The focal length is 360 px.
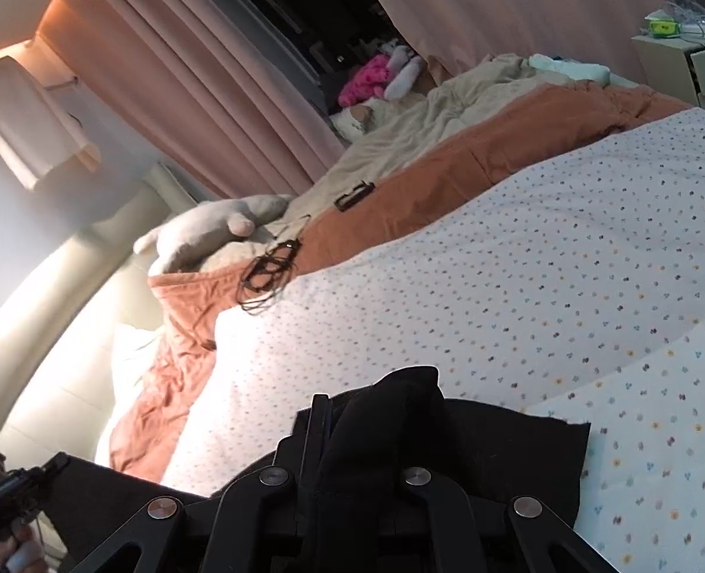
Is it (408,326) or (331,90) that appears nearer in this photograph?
(408,326)

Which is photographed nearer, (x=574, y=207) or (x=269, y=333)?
(x=574, y=207)

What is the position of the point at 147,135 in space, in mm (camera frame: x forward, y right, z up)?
(1573, -1058, 816)

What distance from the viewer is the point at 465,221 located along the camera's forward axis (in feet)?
2.27

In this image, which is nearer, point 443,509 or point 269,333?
point 443,509

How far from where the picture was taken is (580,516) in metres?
0.22

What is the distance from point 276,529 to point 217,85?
171.4 cm

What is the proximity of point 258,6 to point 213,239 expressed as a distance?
190.4 cm

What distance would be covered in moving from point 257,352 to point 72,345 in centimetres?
78.6

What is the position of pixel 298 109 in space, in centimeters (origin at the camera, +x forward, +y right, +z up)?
(143.4, -22.6, 77.0)

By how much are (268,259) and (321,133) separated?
0.76 metres

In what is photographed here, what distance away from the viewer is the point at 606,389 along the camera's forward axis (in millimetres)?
292

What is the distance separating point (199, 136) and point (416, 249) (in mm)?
1387

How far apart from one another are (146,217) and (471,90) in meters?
1.52

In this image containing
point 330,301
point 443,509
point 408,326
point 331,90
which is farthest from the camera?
point 331,90

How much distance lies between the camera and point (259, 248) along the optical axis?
45.55 inches

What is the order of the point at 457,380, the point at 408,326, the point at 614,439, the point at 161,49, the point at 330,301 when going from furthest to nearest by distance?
the point at 161,49, the point at 330,301, the point at 408,326, the point at 457,380, the point at 614,439

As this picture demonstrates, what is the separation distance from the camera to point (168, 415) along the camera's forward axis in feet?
2.89

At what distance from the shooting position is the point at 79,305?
1.11m

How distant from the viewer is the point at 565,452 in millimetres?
252

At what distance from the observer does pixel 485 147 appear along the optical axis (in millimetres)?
701

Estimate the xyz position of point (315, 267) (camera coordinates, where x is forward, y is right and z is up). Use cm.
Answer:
(90.7, -9.2, 4.7)

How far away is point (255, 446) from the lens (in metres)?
0.60
